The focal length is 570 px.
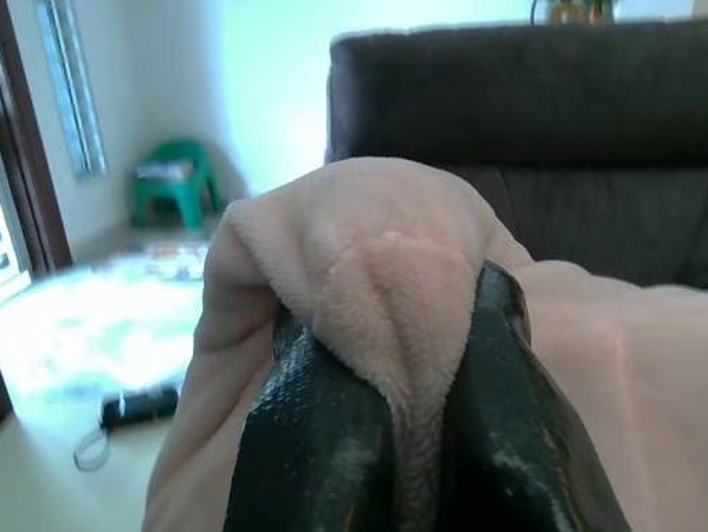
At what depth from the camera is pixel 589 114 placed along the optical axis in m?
0.803

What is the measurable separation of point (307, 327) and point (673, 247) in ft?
2.952

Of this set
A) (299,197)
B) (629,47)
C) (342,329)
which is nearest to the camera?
(342,329)

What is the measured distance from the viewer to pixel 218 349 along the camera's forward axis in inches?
4.54

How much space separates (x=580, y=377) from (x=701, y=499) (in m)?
0.025

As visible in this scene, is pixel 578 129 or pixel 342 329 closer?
pixel 342 329

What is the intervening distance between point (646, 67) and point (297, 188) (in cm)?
86.4

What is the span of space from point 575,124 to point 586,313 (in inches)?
30.81

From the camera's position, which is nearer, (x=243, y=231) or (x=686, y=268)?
(x=243, y=231)

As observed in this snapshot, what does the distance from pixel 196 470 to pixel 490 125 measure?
78.5 cm

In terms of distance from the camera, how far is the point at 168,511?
0.108m

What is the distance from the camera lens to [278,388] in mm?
62

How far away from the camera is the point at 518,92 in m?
0.803

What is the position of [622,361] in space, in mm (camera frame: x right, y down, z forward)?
(48, 17, 101)

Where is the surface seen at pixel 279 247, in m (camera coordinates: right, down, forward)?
(-0.010, -0.003, 0.075)

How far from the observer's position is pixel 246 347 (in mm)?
113

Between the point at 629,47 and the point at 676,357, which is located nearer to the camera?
the point at 676,357

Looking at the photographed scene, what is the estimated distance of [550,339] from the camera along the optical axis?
103mm

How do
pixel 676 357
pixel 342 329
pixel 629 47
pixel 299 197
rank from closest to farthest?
pixel 342 329
pixel 299 197
pixel 676 357
pixel 629 47

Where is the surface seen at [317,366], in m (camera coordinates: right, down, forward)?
(-0.004, 0.011, 0.061)

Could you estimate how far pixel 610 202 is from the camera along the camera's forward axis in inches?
32.73

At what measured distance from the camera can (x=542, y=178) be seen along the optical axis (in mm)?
840
